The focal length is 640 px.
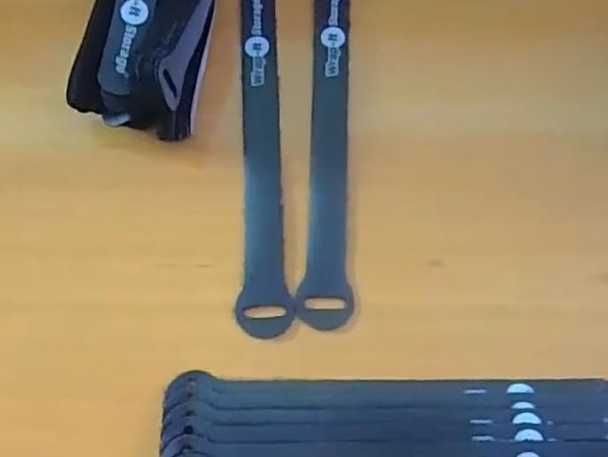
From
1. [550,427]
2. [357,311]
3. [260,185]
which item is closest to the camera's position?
[550,427]

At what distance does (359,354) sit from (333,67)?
0.158 meters

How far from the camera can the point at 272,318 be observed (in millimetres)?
305

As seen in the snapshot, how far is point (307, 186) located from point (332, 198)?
0.014 m

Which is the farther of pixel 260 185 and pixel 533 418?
pixel 260 185

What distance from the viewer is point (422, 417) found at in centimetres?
27.8

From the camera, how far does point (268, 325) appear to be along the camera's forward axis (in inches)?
11.98

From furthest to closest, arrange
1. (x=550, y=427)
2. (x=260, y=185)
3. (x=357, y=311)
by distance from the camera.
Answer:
(x=260, y=185)
(x=357, y=311)
(x=550, y=427)

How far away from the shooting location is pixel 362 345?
0.295m

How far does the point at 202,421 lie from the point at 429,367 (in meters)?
0.104

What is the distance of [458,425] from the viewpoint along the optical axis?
10.84 inches

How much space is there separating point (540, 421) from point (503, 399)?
0.017m

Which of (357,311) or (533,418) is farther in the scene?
(357,311)

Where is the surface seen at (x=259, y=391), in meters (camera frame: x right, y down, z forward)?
(-0.020, 0.074, 0.292)

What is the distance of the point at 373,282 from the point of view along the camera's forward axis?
30.5 cm

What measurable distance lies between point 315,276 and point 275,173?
0.061 metres

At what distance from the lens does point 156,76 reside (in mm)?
306

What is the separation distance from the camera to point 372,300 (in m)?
0.302

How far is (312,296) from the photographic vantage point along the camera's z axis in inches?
12.07

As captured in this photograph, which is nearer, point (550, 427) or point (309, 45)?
point (550, 427)

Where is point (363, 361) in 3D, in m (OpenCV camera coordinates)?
(0.027, 0.061, 0.292)

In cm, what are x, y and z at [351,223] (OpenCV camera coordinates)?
(2.4, -0.3, 31.8)

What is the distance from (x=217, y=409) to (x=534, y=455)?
0.453ft
